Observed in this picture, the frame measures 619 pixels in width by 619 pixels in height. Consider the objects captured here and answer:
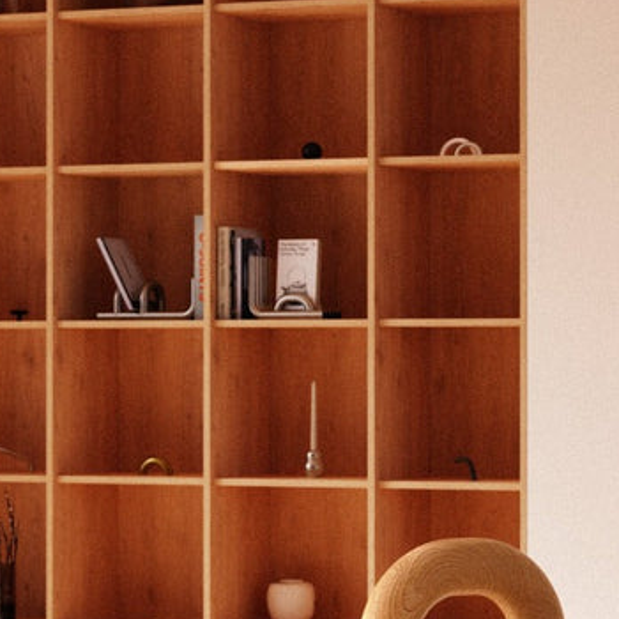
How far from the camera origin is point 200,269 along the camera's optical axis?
6.72 metres

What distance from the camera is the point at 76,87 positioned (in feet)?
22.7

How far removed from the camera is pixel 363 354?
689cm

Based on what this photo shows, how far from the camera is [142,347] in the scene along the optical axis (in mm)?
7125

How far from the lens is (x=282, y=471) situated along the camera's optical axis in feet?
22.9

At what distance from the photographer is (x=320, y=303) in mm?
6789

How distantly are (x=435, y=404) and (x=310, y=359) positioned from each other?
0.40 meters

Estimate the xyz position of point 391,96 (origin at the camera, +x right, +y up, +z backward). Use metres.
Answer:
(0.23, 0.60, -6.61)

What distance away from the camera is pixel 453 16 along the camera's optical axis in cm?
684

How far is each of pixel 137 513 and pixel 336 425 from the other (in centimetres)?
69

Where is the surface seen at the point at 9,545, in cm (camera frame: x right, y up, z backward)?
(-91, -72, -715)

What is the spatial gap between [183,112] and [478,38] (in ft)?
3.05

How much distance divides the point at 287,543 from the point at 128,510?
519 mm

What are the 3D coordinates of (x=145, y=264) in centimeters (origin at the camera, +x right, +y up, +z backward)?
(-50, 14, -713)

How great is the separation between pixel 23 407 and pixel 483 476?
1450 mm

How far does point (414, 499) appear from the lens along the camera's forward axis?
22.1 feet

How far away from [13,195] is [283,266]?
1.01m

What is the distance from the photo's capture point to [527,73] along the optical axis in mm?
6348
